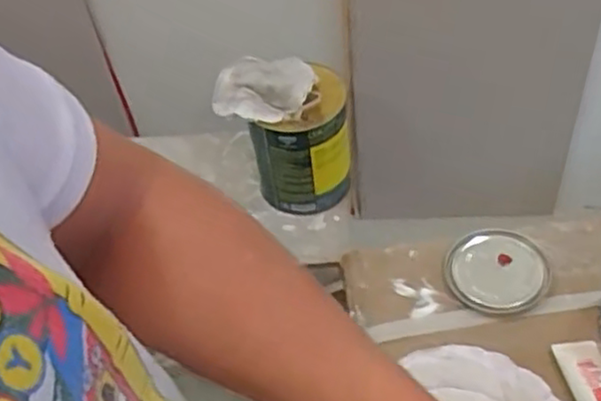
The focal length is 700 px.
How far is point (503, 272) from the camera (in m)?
0.65
